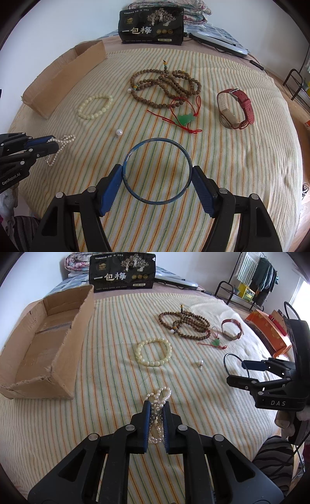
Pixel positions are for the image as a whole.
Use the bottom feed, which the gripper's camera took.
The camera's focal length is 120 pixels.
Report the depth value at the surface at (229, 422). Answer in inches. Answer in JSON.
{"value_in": 5.6}
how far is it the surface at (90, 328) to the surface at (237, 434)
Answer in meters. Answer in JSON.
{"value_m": 0.317}
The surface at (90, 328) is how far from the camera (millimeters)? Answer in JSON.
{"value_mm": 197}
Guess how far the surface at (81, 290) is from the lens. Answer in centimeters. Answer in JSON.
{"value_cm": 19.4}
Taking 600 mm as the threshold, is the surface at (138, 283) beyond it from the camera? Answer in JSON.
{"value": false}
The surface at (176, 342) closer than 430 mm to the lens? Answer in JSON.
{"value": true}
